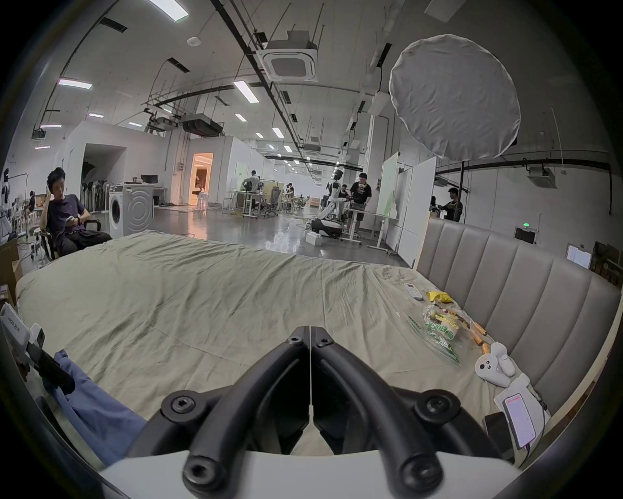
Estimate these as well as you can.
**Question:** How far apart are point [219, 171] and point [264, 125] in real space, point to point, in metres?
**Answer:** approximately 2.71 m

**Question:** How far away does point [430, 231] sit from the point where this was shot, in metres?
**Answer:** approximately 0.93 m

**Question:** Tell me the distance from the viewpoint to point [434, 262]. (in metres)
**Answer:** approximately 0.86 m

**Question:** depth of point [219, 171] relative to point [377, 127], how much more
(in metres)
**Answer:** approximately 1.18 m

**Question:** hey which is further back, point [264, 125] or point [321, 316]
**Answer:** point [264, 125]

**Question:** Estimate depth: point [195, 105]. (in metres)
**Answer:** approximately 4.70 m

**Question:** Based on this photo, what's the distance between point [195, 105] and point [430, 231], in metres?
**Answer:** approximately 8.43 m

